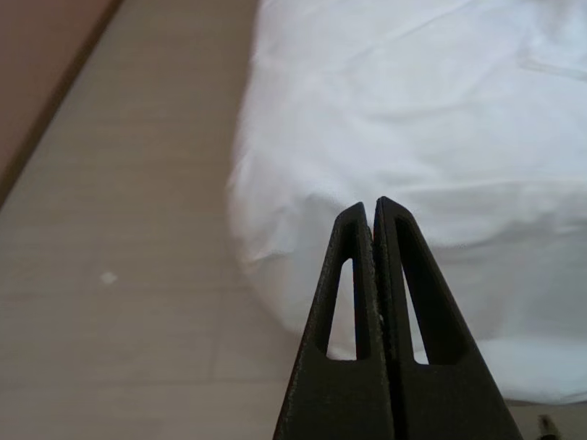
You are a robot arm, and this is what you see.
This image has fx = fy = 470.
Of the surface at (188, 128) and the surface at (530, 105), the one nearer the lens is the surface at (530, 105).
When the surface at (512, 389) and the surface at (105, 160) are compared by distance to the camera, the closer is the surface at (512, 389).
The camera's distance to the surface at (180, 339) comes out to 882 millimeters.
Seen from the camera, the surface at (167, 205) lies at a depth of 1121 millimeters.
